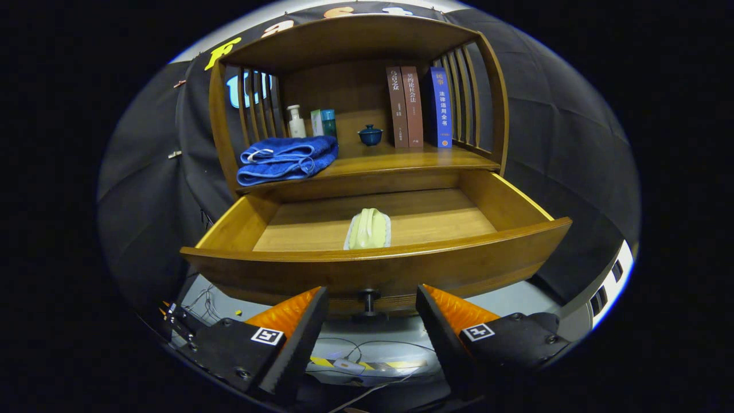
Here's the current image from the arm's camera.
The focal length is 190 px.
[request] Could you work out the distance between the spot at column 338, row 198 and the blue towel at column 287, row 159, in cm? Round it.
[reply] about 20 cm
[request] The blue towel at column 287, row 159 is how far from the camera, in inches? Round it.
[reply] about 12 in
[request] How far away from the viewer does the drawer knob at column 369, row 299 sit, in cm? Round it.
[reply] about 16 cm
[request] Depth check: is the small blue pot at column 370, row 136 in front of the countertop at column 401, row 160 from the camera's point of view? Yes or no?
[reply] no
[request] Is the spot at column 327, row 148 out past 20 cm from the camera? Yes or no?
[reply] yes
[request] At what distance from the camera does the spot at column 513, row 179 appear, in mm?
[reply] about 731 mm
